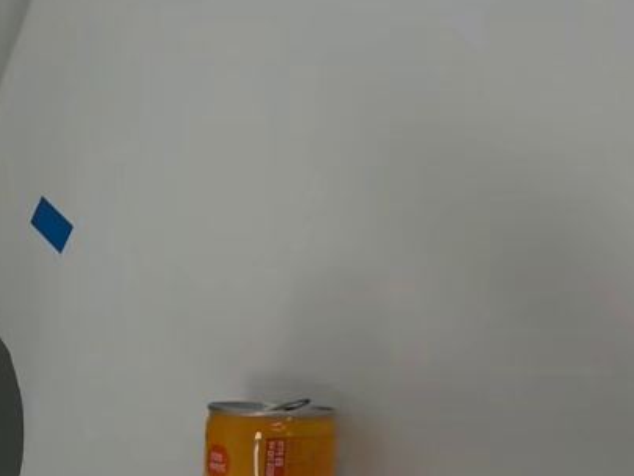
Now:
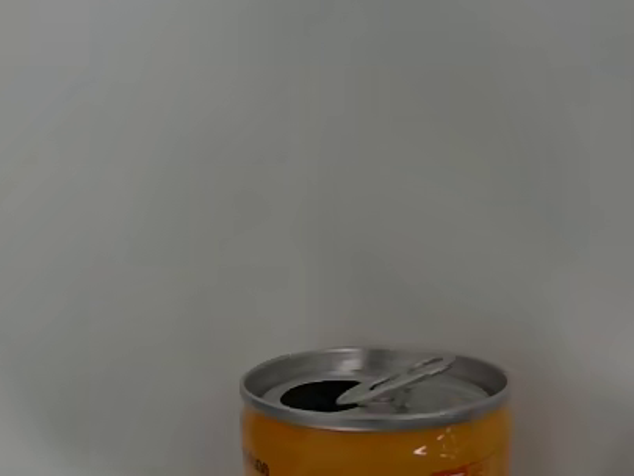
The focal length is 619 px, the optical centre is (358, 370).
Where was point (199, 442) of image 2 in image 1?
hidden
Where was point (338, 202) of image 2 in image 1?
[286, 330]
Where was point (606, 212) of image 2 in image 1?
[401, 339]
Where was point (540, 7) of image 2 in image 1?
[374, 245]
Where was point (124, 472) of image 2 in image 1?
[172, 471]
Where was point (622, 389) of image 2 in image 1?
[409, 432]
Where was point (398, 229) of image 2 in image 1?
[310, 345]
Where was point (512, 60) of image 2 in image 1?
[362, 267]
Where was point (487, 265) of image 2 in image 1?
[348, 364]
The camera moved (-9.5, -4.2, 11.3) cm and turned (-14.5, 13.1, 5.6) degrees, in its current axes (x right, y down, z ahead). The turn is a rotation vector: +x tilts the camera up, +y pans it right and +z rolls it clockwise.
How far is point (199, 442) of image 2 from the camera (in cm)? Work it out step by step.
Match in image 1: hidden, so can't triangulate
Depth ≈ 16.5 cm
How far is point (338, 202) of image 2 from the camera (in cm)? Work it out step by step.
Match in image 1: (286, 330)
Lens distortion: small
With the camera's turn undone = (286, 330) rotated by (14.5, -13.1, -5.6) degrees = (115, 175)
Parallax in x = 115 − 338 = -223 px
Pixels from centre = 115 − 358 = -243 px
Depth = (focal length × move right − pixels from centre × move ahead) ÷ parallax = (619 × (-9.5) − (-243) × 11.3) ÷ (-223) = (-5880.5 − (-2745.9)) ÷ (-223) = -3134.6 ÷ (-223) = 14.1 cm
